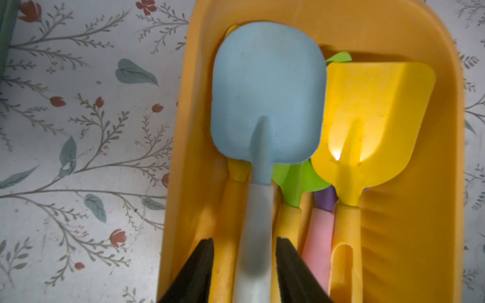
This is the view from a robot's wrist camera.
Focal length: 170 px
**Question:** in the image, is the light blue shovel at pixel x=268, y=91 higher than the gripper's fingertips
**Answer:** Yes.

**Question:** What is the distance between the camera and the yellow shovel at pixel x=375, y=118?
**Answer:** Roughly 12.4 cm.

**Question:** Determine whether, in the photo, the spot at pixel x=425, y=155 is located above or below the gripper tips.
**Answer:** Above.

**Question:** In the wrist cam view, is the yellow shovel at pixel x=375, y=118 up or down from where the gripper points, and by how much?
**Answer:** Up: 5.2 cm.

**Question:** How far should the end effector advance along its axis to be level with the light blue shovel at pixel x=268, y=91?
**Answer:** Roughly 5.2 cm.

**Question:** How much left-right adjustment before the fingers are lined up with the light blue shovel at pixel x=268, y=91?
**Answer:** Right: 1.7 cm.

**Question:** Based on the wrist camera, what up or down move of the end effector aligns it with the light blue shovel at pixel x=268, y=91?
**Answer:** Up: 7.1 cm.

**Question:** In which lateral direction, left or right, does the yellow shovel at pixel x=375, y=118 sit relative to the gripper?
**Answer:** Right.

